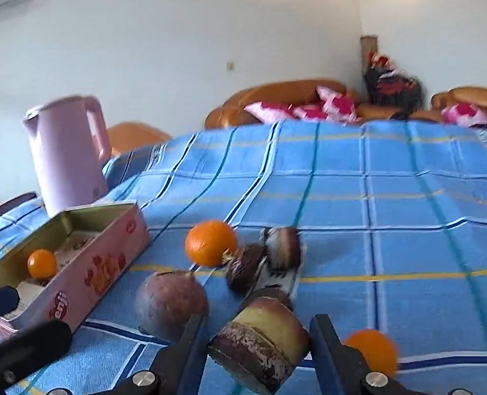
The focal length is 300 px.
Q: What distance separates the larger orange near 211,243 from the camera?
A. 0.25m
B. 0.17m
A: A. 0.25m
Q: What distance separates the spot at 196,21 from the camera?
A. 2.43m
B. 8.47m
C. 4.54m
A: A. 2.43m
Q: What distance separates the purple round fruit near 172,306 from the camera?
A. 0.06m
B. 0.10m
C. 0.16m
D. 0.04m
A: C. 0.16m
Q: What distance separates the spot at 464,80 from the camera?
A. 2.90m
B. 5.37m
A: A. 2.90m
Q: What distance separates the spot at 375,334 from the camera?
A. 0.13m
B. 0.24m
A: A. 0.13m
Q: What distance separates the spot at 376,107 from the camera?
A. 4.77m
B. 6.91m
C. 3.29m
D. 10.01m
A: C. 3.29m
Q: how far away is the spot at 252,28 from the camera in this shot
A. 2.79m
B. 1.44m
A: A. 2.79m
